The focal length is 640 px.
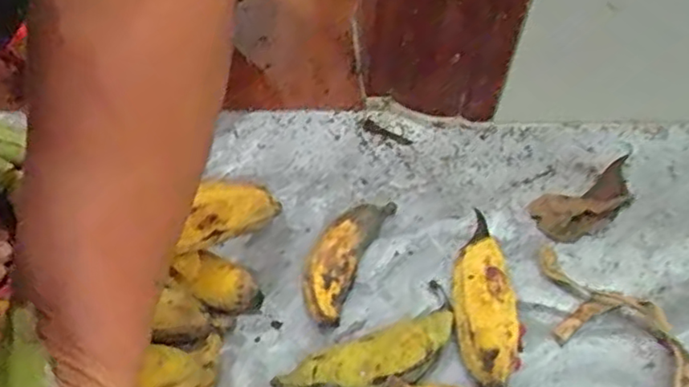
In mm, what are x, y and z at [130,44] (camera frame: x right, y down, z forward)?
(-81, -57, 242)

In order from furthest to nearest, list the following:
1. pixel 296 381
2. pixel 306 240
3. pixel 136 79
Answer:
pixel 306 240 → pixel 296 381 → pixel 136 79

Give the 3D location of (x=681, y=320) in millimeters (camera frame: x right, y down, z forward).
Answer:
(229, 86, 432)

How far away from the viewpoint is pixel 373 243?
46.6cm

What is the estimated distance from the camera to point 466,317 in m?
0.41

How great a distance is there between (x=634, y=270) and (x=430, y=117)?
0.661 ft

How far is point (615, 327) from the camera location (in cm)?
42.4

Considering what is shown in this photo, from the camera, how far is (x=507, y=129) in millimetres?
541

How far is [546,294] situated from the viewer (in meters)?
0.44

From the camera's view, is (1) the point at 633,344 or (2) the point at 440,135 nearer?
(1) the point at 633,344

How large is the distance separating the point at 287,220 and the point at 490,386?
7.28 inches

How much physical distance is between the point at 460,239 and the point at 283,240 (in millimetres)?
128

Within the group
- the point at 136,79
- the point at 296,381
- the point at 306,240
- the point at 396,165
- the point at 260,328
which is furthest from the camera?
the point at 396,165

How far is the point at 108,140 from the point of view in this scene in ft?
0.81

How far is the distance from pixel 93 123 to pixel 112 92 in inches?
0.54

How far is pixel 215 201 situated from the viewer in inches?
15.98

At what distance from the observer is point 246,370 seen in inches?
15.57

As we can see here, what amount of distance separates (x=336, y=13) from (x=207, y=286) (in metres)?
0.33

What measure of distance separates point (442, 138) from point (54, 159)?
0.35 meters

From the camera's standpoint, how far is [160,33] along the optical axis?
0.25 m

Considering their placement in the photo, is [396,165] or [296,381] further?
[396,165]

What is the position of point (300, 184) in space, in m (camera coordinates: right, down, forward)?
(-0.034, -0.007, 0.497)
